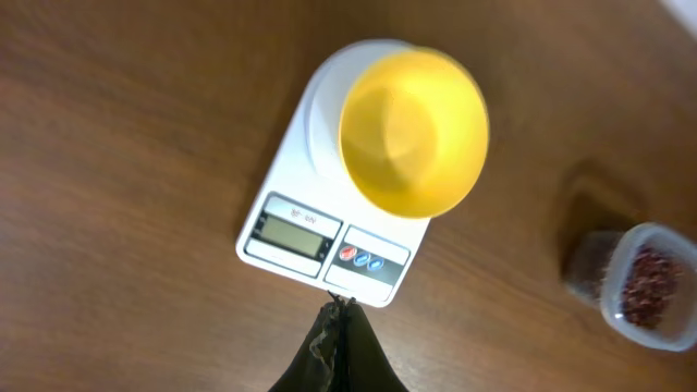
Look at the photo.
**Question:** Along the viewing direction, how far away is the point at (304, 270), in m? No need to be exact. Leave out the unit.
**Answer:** 0.30

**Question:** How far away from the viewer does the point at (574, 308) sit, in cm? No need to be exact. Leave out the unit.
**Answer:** 44

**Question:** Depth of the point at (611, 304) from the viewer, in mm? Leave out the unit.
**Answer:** 352

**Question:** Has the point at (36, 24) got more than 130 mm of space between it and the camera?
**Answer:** Yep

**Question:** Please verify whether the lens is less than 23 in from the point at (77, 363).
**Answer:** Yep

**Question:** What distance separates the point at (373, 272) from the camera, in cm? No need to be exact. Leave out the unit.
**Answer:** 32

